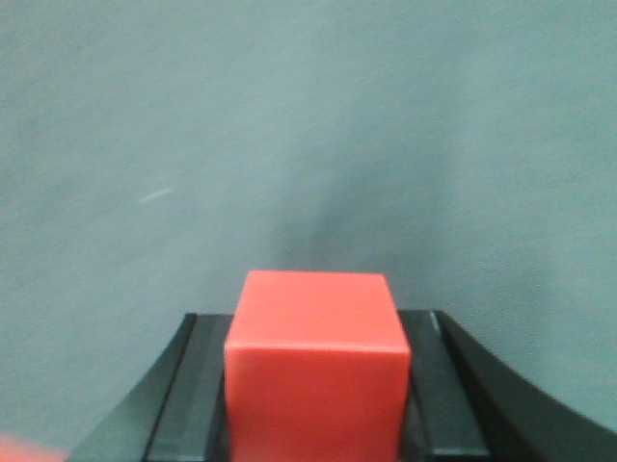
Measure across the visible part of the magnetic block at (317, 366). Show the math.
Real size ~ 3.4 cm
Endpoints: (225, 366), (409, 366)
Size in pixels = 409 - 225 = 184 px
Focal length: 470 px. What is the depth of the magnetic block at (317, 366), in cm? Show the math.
Distance from the camera = focal length * real size / size in pixels = 470 * 3.4 / 184 = 8.7 cm
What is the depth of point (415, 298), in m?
0.256
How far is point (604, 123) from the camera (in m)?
0.285
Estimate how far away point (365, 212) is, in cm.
26.1
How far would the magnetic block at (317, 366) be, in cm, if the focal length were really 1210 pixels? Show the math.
Distance from the camera = focal length * real size / size in pixels = 1210 * 3.4 / 184 = 22.4 cm
